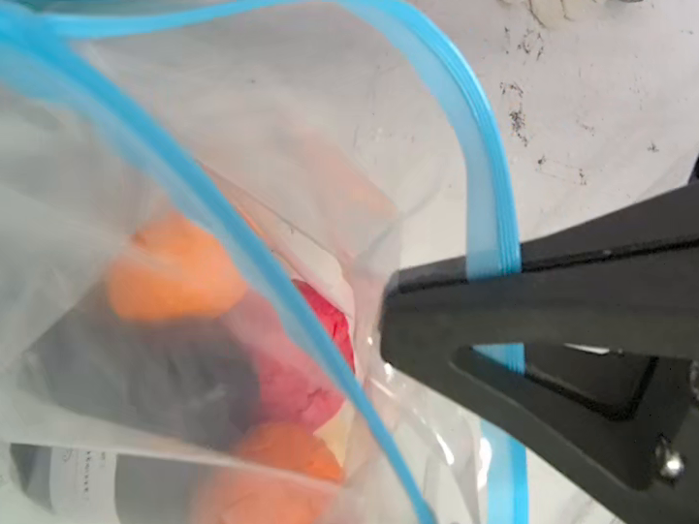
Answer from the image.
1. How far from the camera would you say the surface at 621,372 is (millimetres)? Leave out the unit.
146
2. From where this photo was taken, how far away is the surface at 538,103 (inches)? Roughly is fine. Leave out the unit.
20
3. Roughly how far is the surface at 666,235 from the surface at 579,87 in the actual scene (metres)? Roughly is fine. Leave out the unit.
0.44
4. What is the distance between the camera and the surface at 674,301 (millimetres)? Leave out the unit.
114
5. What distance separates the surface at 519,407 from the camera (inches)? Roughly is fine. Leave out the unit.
6
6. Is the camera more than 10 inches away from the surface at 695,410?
no
